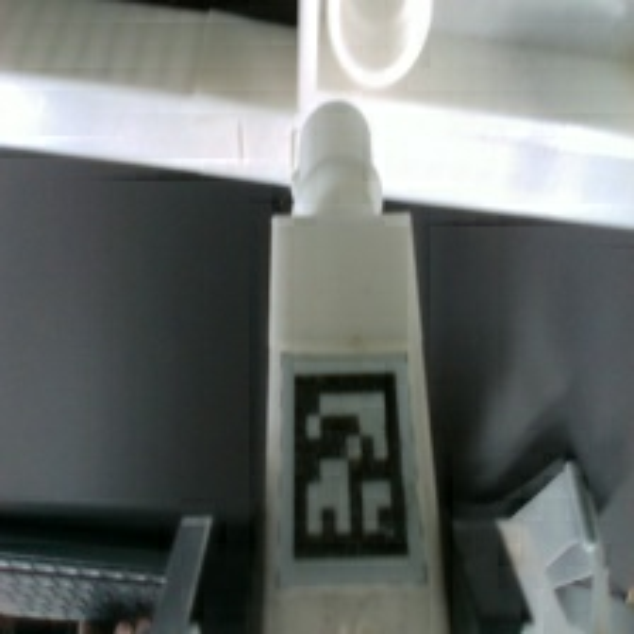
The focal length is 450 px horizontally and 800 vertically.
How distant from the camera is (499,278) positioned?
0.794ft

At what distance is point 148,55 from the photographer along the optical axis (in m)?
0.17

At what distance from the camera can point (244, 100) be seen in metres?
0.16

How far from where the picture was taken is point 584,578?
0.34 m

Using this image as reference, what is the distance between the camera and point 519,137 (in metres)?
0.16

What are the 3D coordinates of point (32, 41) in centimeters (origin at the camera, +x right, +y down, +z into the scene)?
(-10.6, -5.6, 16.4)

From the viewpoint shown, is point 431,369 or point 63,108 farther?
point 431,369

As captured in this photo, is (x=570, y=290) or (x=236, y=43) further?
(x=570, y=290)

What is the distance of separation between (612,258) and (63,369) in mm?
332

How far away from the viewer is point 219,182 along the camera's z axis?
218 millimetres

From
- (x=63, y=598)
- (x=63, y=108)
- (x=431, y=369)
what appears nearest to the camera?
(x=63, y=108)

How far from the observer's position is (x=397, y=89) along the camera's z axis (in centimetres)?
15.9

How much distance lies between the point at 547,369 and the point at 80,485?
0.36 metres

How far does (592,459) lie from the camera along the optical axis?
0.33 metres

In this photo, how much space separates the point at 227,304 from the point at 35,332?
0.13 meters

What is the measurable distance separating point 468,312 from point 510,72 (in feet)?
0.34

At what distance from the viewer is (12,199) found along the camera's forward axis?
229mm

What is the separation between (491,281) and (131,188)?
0.620ft

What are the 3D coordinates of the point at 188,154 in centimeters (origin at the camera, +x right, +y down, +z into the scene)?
(-5.0, -3.3, 16.9)

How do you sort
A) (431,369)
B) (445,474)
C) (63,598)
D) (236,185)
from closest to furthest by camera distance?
(236,185), (431,369), (445,474), (63,598)

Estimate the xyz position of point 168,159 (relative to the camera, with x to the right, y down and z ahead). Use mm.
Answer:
(-58, -32, 170)

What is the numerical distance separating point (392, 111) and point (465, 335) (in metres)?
0.13
